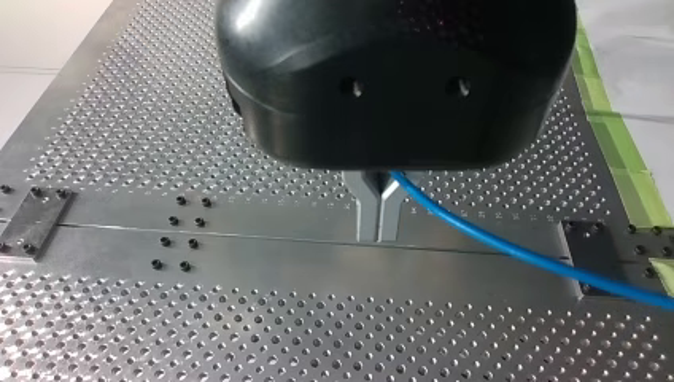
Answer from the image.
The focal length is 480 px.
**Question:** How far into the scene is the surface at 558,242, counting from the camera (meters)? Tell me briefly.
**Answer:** 0.549 m.

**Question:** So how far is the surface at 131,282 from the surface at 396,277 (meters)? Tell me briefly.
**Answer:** They're about 0.277 m apart.

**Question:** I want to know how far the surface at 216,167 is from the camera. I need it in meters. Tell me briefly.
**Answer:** Close to 0.613 m.

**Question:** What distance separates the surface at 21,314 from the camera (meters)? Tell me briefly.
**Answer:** Somewhere near 0.477 m.

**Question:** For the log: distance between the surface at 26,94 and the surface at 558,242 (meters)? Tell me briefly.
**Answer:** I'd say 0.765 m.

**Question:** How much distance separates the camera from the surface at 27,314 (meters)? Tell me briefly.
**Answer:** Close to 0.477 m.

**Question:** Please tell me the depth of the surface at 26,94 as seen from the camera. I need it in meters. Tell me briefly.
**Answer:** Somewhere near 0.721 m.

